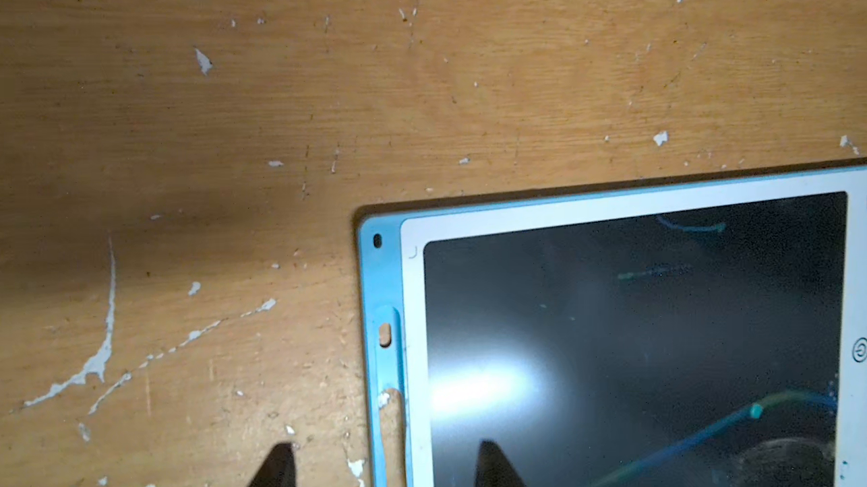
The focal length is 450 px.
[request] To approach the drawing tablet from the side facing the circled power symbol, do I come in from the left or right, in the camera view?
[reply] Right.
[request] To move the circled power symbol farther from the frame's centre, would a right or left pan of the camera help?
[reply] Left.
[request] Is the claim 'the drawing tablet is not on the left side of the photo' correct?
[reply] Yes.
